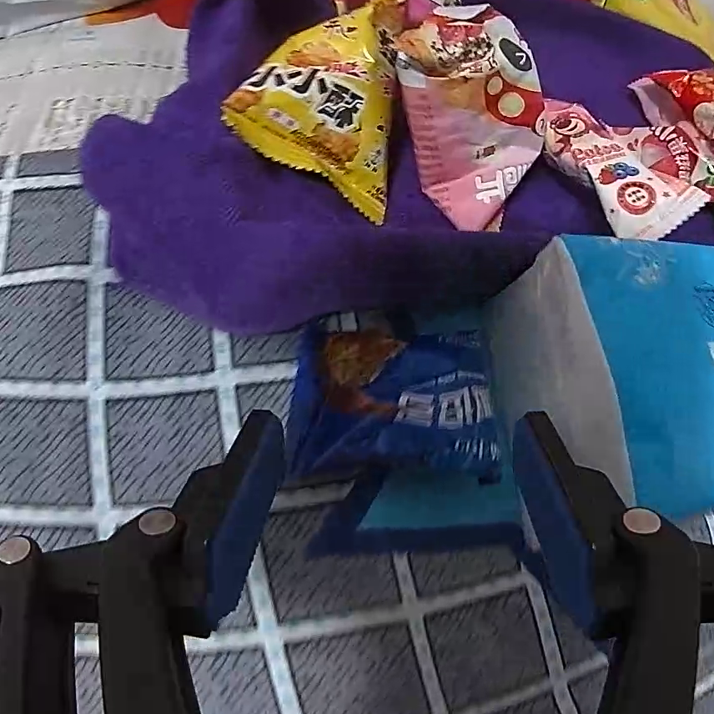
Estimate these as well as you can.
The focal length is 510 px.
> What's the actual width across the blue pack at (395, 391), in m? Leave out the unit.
0.06
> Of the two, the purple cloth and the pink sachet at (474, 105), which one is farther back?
pink sachet
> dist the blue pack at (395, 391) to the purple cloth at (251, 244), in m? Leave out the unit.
0.06
